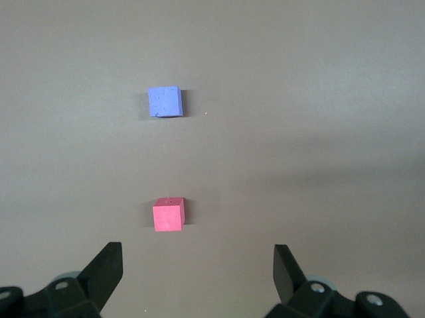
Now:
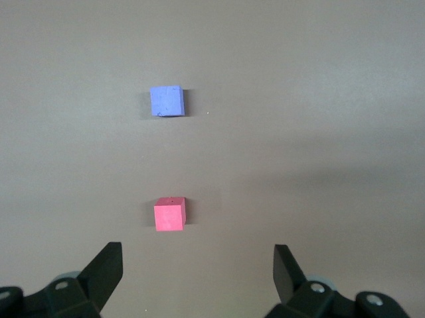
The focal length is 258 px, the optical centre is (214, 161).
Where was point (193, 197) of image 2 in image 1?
[192, 198]
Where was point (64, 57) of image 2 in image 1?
[62, 59]
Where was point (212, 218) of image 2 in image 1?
[211, 219]
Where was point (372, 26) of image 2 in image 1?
[369, 25]
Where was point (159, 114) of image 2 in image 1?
[157, 115]
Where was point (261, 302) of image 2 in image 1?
[260, 302]
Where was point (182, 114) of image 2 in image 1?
[180, 114]
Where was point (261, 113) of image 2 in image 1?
[259, 113]
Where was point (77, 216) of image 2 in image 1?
[76, 217]
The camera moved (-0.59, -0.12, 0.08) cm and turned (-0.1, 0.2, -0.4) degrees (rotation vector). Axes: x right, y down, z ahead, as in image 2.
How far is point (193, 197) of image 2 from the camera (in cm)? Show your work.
In image 1: (192, 198)
Lens distortion: small
With the camera's turn undone = (192, 198) rotated by (0.1, -0.2, 0.4) degrees = (191, 197)
Parallax in x = 191 - 193 = -2 px, too small to triangulate
Depth by eye: about 61.9 cm
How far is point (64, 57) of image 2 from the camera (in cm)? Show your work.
In image 1: (62, 59)
Lens distortion: small
With the camera's turn undone = (62, 59) rotated by (0.1, -0.2, 0.4) degrees = (61, 57)
Parallax in x = 61 - 64 = -3 px, too small to triangulate
Depth by eye: about 56.9 cm
